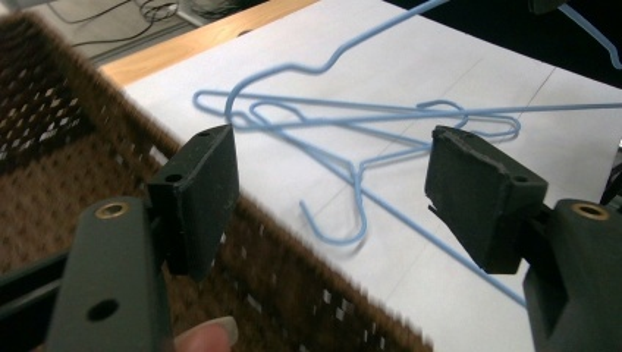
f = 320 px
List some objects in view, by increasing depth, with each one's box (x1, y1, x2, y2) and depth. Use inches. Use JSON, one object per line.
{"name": "brown wicker basket", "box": [0, 13, 431, 351], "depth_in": 12.8}
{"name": "white paper sheet", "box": [126, 0, 622, 352], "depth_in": 18.7}

